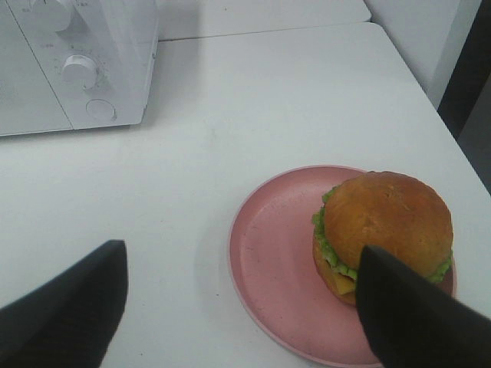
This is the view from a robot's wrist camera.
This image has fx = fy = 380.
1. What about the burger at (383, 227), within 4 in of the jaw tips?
No
